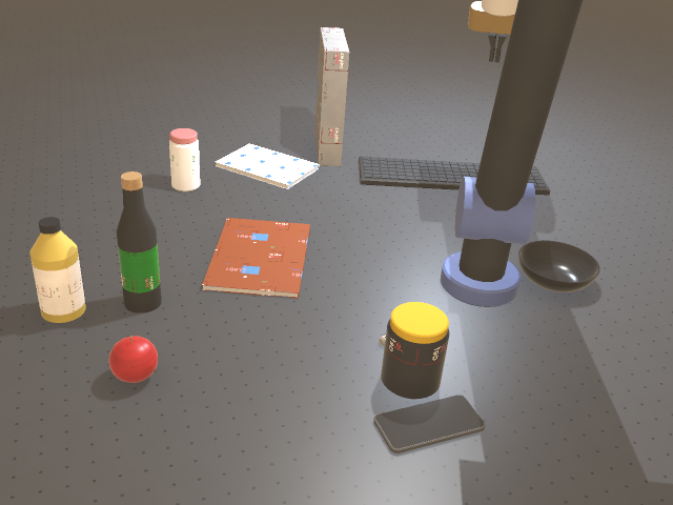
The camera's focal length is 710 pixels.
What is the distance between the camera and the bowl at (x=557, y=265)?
1.354 meters
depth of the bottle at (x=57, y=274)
1.079 meters
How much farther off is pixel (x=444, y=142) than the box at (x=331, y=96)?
0.263 meters
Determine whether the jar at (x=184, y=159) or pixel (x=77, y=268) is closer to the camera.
Pixel (x=77, y=268)
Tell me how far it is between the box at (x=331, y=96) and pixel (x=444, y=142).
0.398 meters
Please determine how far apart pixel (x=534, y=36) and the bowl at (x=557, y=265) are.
0.539 meters
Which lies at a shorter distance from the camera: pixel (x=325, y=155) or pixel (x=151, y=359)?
Pixel (x=151, y=359)
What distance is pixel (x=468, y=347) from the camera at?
1.138 meters
